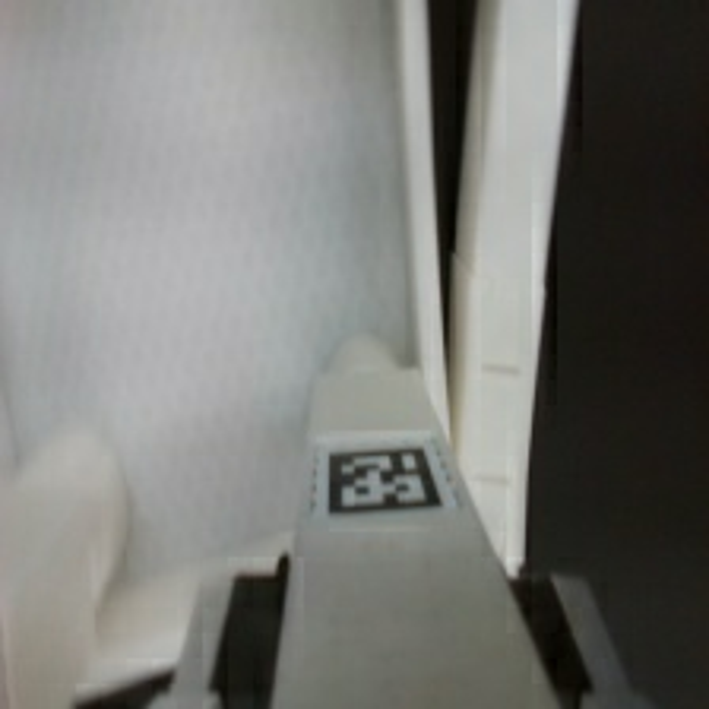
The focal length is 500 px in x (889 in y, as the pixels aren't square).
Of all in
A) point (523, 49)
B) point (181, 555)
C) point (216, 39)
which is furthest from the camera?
point (181, 555)

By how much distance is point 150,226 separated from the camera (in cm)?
16.8

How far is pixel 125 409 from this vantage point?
0.580 ft

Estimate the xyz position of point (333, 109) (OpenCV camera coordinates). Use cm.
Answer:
(-0.8, -4.4, 16.3)

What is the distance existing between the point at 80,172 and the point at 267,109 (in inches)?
2.48

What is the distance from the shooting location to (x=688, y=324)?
176 millimetres

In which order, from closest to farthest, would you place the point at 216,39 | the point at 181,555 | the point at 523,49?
the point at 523,49 < the point at 216,39 < the point at 181,555

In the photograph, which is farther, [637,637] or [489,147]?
[637,637]

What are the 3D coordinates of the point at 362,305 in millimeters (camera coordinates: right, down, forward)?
(1, -8, 172)

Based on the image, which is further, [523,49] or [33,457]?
[33,457]

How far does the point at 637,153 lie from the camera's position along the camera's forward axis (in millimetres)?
168

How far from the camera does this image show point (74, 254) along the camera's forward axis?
0.556 ft

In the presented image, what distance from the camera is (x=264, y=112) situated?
0.16 metres

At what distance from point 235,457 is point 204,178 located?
0.183 feet

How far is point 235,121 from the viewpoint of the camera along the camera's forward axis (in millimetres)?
164

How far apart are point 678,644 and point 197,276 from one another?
0.638 feet

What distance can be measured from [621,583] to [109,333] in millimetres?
192

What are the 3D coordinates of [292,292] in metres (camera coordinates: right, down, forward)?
(-0.023, -0.011, 0.172)

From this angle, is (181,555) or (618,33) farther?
(181,555)

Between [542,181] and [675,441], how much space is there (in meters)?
0.09

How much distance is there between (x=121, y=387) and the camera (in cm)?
17.6

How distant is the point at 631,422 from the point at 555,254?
0.05 meters

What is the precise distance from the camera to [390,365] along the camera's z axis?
0.574 feet
